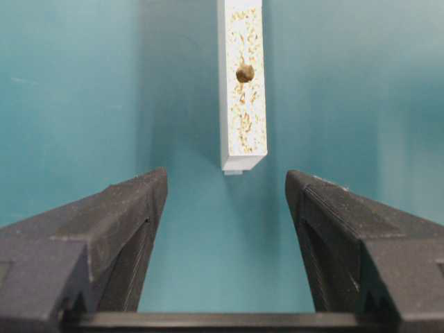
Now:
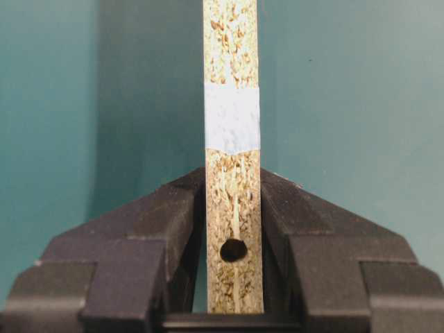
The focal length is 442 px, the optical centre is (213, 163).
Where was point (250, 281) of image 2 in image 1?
[256, 90]
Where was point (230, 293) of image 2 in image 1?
[243, 98]
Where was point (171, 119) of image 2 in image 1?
[194, 24]
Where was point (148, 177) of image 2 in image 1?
[177, 65]
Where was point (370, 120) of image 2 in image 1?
[342, 27]
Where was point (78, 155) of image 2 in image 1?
[125, 48]
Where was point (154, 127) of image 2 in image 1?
[181, 29]
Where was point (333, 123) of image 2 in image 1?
[315, 29]
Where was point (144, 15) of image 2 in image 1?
out of view
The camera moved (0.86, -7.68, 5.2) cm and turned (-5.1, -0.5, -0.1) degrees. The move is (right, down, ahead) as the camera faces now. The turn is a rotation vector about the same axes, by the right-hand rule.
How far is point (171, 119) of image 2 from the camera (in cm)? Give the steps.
Match in image 1: (194, 24)
Lens distortion: small
Corrected for the turn = (194, 24) rotated by (5.1, 0.5, 0.1) degrees = (198, -21)
Shift in y = -21 - 119 = -140 px
Pixels from centre = -21 - 163 = -184 px
Depth = (focal length × move down - pixels from centre × move ahead) / shift = (442 × (-7.68) - (-184) × 5.2) / (-140) = (-3394.56 - (-956.8)) / (-140) = -2437.76 / (-140) = 17.4 cm
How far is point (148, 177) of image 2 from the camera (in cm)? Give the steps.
Match in image 1: (177, 65)
Lens distortion: small
Corrected for the turn = (177, 65) rotated by (5.1, 0.5, 0.1) degrees = (180, 23)
Shift in y = 23 - 177 = -154 px
Pixels from centre = 23 - 163 = -140 px
Depth = (focal length × move down - pixels from centre × move ahead) / shift = (442 × (-7.68) - (-140) × 5.2) / (-154) = (-3394.56 - (-728)) / (-154) = -2666.56 / (-154) = 17.3 cm
